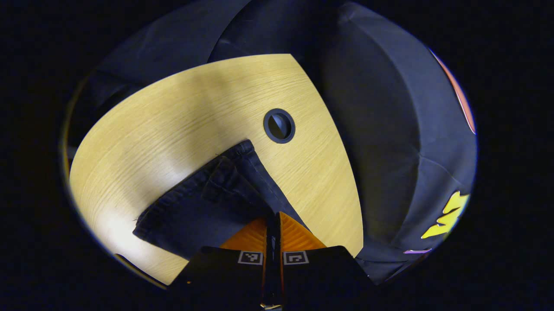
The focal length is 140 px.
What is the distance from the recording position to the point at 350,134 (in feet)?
0.837

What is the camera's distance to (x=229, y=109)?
5.83 inches

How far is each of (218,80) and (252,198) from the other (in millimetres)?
171

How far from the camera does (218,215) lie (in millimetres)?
128

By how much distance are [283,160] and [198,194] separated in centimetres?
11.8

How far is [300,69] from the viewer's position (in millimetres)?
221

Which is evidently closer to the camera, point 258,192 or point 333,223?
point 258,192

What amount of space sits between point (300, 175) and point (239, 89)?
163mm

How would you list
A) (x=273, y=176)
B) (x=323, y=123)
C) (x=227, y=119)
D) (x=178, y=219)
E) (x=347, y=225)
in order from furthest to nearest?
(x=347, y=225)
(x=323, y=123)
(x=273, y=176)
(x=227, y=119)
(x=178, y=219)

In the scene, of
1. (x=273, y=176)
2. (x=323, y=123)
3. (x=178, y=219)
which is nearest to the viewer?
(x=178, y=219)

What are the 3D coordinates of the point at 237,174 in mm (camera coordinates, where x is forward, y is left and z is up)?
(142, 41, -19)

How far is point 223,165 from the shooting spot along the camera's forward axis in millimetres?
134

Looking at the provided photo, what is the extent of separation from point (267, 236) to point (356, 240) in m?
0.537

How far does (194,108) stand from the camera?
12.4 cm

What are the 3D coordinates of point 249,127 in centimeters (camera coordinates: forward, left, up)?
(16.2, 3.3, 4.4)

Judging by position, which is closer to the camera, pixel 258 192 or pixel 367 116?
pixel 258 192

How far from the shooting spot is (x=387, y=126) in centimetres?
17.9

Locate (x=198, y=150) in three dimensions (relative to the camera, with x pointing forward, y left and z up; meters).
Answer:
(0.129, 0.081, 0.009)

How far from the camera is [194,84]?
12.1 centimetres

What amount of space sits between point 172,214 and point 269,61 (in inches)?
11.24

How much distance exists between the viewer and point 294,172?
0.654 ft

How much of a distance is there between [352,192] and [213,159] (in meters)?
0.342

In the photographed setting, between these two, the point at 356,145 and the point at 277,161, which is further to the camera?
the point at 356,145
